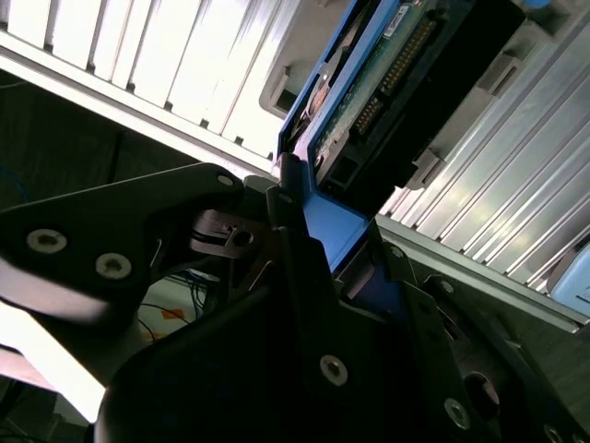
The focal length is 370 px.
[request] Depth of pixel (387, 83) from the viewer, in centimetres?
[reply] Pixel (387, 83) lies at roughly 11.6 centimetres from the camera.
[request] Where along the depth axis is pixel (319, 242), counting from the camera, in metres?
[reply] The range from the camera to pixel (319, 242) is 0.098 metres.
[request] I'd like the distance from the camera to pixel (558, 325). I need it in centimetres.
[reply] From the viewpoint of this photo, pixel (558, 325) is 54.5 centimetres away.
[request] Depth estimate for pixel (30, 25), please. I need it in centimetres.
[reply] The range from the camera to pixel (30, 25) is 33.6 centimetres.
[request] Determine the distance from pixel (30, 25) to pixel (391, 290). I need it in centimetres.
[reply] A straight line from pixel (30, 25) to pixel (391, 290) would be 41.0 centimetres long.
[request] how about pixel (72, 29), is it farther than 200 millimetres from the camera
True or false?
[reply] True
